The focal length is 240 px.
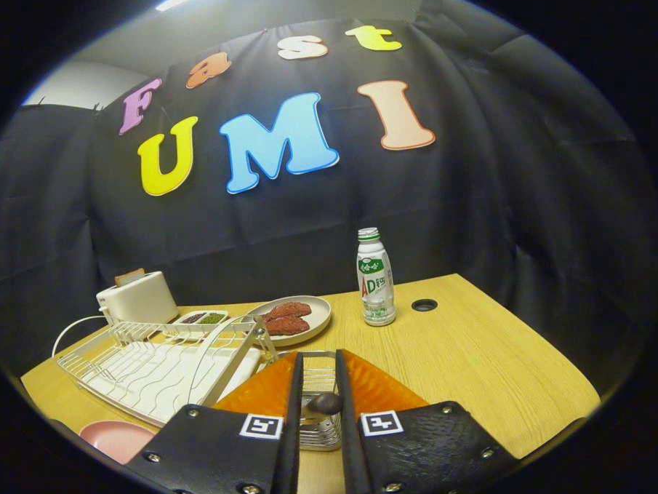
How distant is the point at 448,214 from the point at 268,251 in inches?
21.17

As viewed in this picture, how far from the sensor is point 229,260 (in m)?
0.70

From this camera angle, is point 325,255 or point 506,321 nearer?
point 506,321

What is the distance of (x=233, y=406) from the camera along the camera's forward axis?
0.07 meters

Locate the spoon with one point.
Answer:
(324,404)

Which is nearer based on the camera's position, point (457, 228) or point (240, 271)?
point (457, 228)

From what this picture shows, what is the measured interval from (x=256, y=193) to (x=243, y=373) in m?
0.55

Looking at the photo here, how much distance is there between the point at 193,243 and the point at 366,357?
0.67 metres

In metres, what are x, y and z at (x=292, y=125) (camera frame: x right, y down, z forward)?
(-0.103, -0.418, 0.621)

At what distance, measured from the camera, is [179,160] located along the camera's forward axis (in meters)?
0.67

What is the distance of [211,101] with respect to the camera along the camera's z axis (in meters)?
0.64

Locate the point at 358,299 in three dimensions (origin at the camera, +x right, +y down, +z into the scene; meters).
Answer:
(0.077, 0.153, 0.595)

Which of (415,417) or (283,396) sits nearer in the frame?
(415,417)

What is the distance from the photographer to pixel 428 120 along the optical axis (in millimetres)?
579

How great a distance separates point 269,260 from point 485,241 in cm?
66.3

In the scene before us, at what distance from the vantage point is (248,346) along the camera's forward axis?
0.964 feet

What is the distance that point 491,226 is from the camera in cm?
61.3

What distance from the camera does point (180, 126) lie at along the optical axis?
0.66 meters
